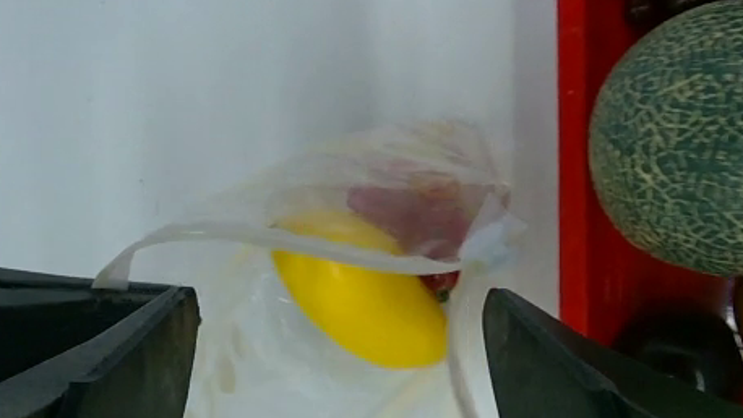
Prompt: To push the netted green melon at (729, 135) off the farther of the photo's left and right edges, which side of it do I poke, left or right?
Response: right

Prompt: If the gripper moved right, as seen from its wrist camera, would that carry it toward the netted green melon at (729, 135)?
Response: yes

